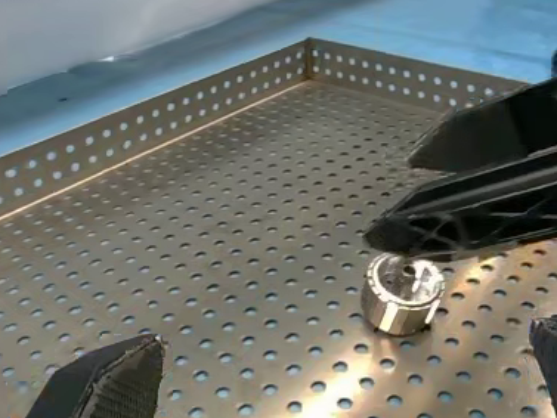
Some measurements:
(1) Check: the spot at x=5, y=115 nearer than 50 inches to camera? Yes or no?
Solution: yes
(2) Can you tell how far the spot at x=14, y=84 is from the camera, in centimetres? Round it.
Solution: The spot at x=14, y=84 sits 59 centimetres from the camera.
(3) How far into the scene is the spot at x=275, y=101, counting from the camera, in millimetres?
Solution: The depth of the spot at x=275, y=101 is 501 millimetres.
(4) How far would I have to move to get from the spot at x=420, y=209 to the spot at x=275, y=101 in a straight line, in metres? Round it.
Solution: A string stretched from the spot at x=420, y=209 to the spot at x=275, y=101 would measure 0.31 metres.
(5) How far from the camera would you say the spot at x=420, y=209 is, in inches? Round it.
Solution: The spot at x=420, y=209 is at a depth of 8 inches.
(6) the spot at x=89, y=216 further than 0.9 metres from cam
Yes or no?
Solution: no
